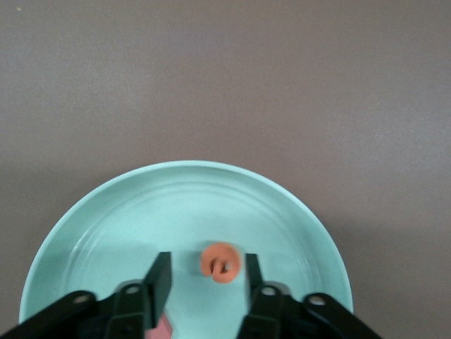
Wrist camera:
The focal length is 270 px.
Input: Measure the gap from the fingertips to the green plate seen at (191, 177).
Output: 0.057 m
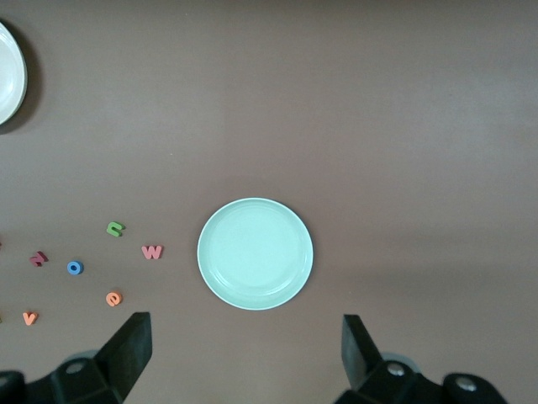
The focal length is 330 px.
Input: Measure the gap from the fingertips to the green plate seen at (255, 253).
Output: 0.412 m
